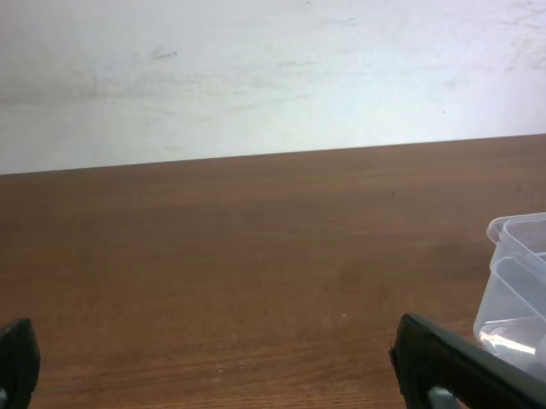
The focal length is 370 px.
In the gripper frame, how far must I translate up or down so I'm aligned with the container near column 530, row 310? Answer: 4.0in down
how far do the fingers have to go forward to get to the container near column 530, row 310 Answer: roughly 4.8in
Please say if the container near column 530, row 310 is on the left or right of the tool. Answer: right
